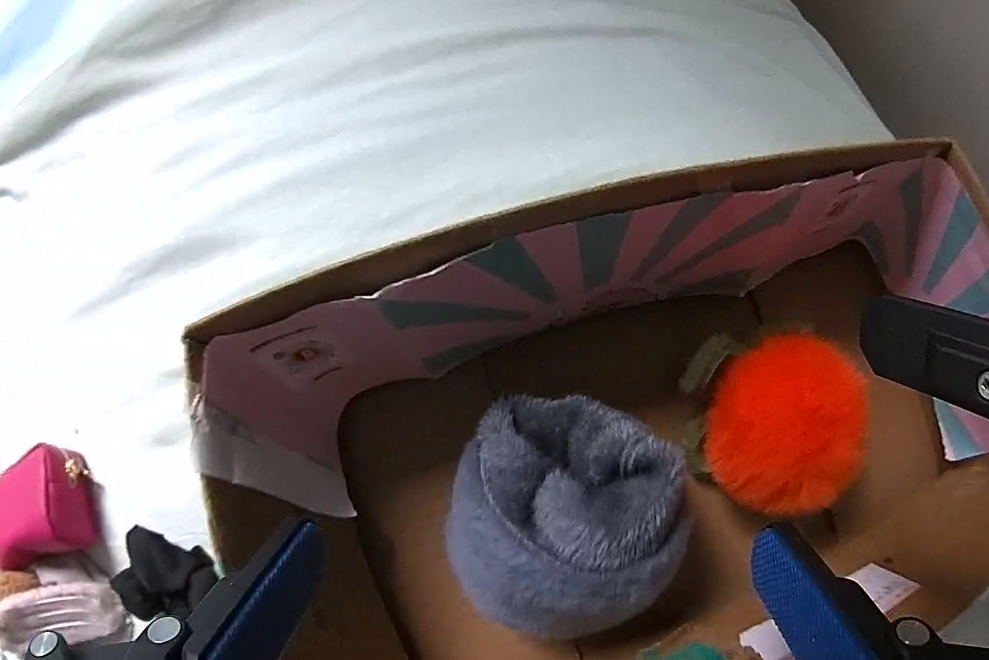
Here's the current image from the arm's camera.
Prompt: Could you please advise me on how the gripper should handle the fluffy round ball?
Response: Please close the fingers gently around its middle, as the fluffy surface is soft and may squash before the grip is firm.

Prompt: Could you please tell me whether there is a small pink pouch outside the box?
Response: Yes, there is a bright pink pouch outside the box, on the left.

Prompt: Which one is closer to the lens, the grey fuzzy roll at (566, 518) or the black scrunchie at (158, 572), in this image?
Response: the grey fuzzy roll

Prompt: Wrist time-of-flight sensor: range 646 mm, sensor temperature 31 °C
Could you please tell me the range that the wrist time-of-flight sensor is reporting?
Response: The wrist time-of-flight sensor is reporting a range of 646 mm.

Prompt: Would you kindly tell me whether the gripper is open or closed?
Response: The gripper is open, with its two blue-padded fingers spread well apart.

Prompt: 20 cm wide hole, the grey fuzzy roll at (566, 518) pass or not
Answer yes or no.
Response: yes

